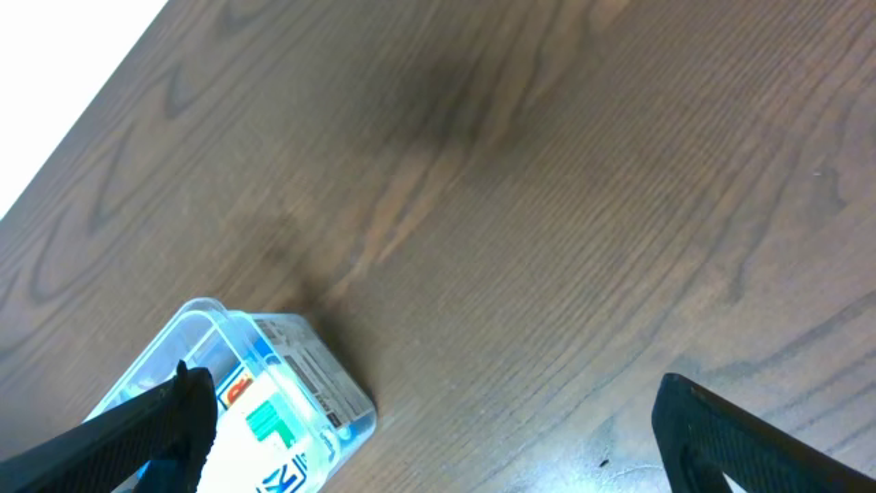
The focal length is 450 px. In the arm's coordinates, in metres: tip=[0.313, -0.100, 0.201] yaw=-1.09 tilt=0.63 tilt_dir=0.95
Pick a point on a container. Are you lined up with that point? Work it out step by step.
Container: at (318, 429)
Going straight down, the gripper lands at: (534, 336)
Error right in the picture ~ -0.125 m
Error up in the picture ~ -0.056 m
Picture right, in the arm's axes = (cos(yaw), sin(yaw)) = (cos(-1.09), sin(-1.09)) = (0.462, -0.887)
Picture up, in the arm's axes = (-sin(yaw), cos(yaw)) = (0.887, 0.462)
Move = error right * picture right + error up * picture up = -0.125 * (0.462, -0.887) + (-0.056) * (0.887, 0.462) = (-0.107, 0.085) m
New position = tip + move = (0.313, -0.100) + (-0.107, 0.085) = (0.206, -0.015) m
Length of the move = sqrt((-0.107)**2 + 0.085**2) = 0.137 m
Lined up (within 0.02 m)? 0.137 >= 0.02, so no
